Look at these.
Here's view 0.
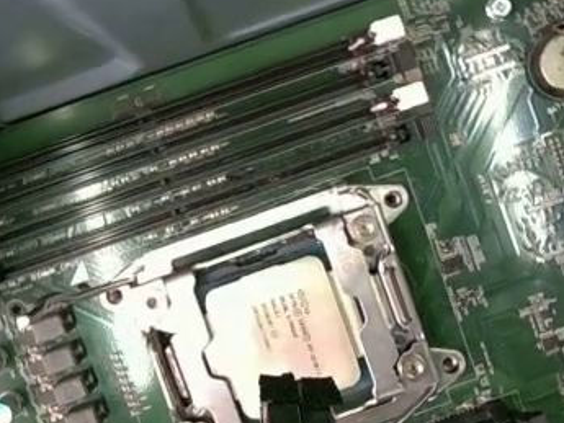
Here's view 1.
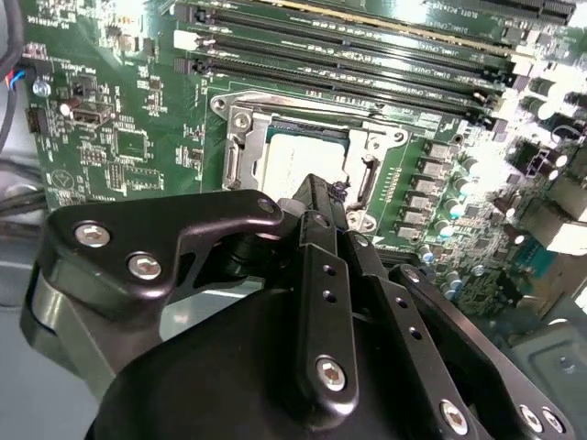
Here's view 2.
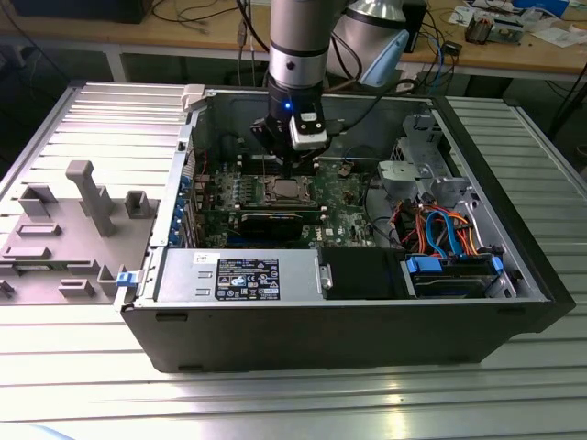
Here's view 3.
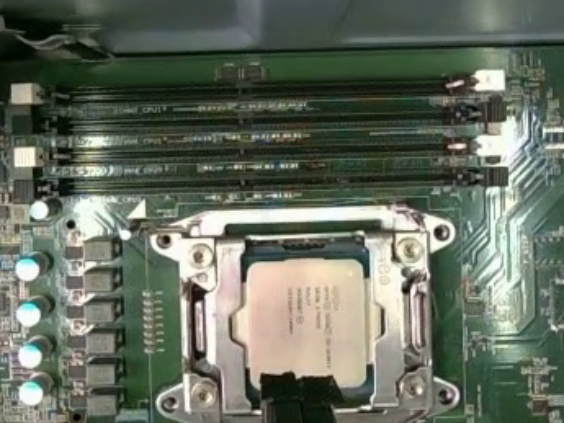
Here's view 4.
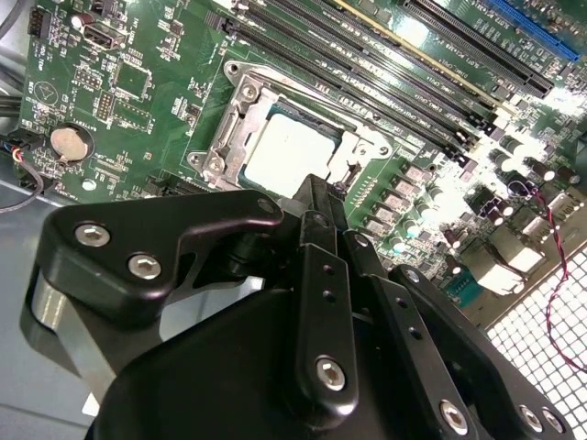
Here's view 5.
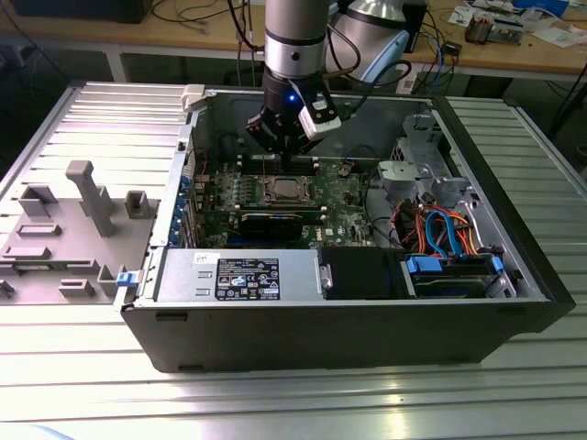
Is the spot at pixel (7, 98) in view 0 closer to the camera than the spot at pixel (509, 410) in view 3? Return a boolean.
true
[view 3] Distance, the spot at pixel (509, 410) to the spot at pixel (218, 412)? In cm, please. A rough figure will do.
approximately 10 centimetres
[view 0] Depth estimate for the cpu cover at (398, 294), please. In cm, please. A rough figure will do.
approximately 20 centimetres
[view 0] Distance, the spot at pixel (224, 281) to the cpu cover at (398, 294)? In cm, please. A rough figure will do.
approximately 5 centimetres
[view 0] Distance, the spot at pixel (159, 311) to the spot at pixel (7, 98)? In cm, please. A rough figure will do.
approximately 8 centimetres
